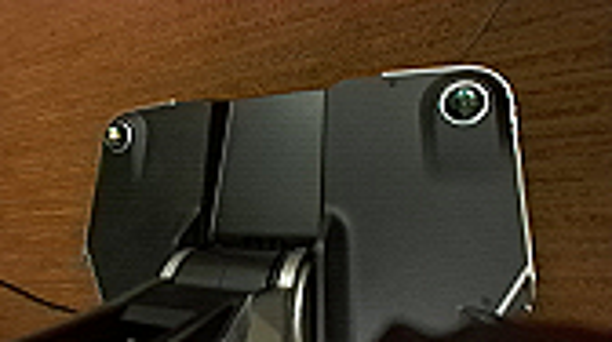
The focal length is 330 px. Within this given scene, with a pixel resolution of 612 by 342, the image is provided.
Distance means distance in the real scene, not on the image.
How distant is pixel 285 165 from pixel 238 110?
0.436ft

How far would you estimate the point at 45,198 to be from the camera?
985 mm

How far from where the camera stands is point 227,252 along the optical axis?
422mm

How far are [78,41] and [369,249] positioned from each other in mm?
1113

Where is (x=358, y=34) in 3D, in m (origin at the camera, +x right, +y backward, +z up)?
(0.115, -0.712, 0.296)

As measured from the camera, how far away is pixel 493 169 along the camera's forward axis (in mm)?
376

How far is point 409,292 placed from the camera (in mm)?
391

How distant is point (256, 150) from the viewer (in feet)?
1.676

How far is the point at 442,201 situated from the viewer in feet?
1.271

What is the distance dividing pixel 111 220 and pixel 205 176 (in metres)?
0.189

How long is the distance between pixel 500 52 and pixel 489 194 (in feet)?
1.251

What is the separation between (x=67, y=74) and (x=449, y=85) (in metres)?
1.118

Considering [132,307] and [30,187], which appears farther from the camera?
[30,187]

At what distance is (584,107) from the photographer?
0.560 m

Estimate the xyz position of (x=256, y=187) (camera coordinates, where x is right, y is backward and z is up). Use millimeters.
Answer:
(-72, -492, -25)

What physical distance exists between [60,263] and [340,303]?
927 mm

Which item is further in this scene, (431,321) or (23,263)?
(23,263)

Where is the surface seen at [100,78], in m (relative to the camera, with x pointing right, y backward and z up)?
(-0.601, -0.964, 0.273)

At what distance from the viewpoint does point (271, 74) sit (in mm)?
769

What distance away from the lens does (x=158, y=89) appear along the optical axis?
875 millimetres

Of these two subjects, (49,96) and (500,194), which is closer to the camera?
(500,194)

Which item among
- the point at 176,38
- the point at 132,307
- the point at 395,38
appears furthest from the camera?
the point at 176,38

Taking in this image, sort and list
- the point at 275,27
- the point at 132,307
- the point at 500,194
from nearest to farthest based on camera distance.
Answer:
the point at 132,307
the point at 500,194
the point at 275,27
